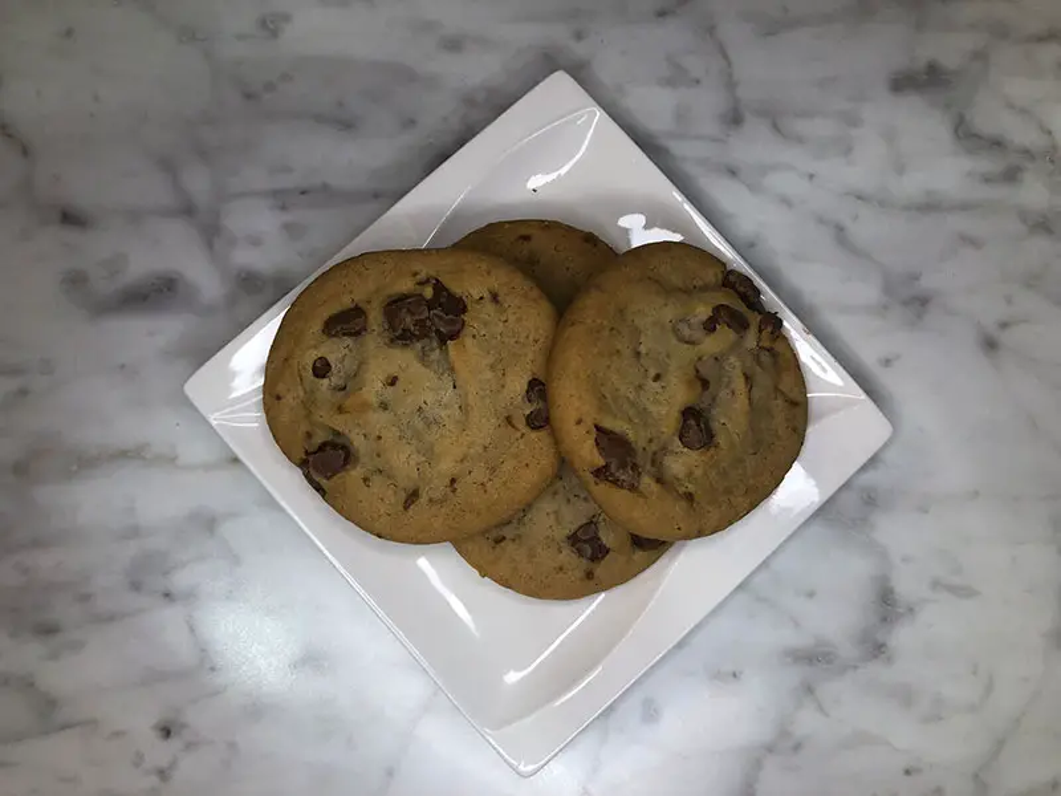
- Wider than 0.05 meters? I mean the cookie near (417, 393).
= yep
- Set the gripper width for the round baked cookie near (674, 394): how wide is it in m? Digits only.
= 0.074
- Straight-line distance, the white square plate near (435, 588) to the cookie near (417, 393) in m? Digits only.
= 0.070
